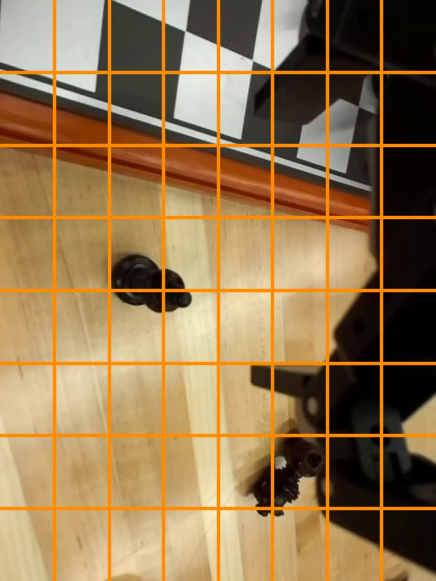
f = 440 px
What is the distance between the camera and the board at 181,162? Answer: 236 mm.
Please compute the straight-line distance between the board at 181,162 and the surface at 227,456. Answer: 195 mm.
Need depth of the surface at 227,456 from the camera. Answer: 302 mm.
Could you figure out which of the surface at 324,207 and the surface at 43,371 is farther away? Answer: The surface at 324,207.
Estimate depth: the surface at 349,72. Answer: 135 mm.
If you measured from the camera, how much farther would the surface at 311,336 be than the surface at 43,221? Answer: 95 mm.
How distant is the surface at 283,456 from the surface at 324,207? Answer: 182 mm.
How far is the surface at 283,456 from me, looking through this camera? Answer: 326 mm.
